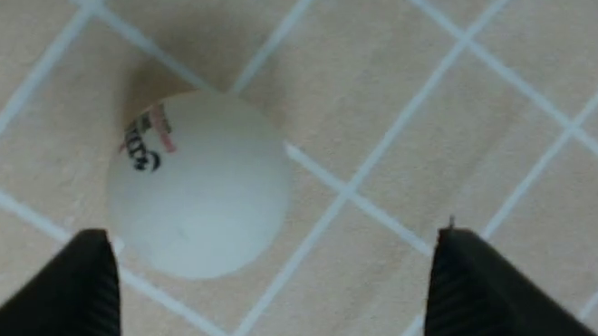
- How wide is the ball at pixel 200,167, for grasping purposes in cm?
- 3.7 centimetres
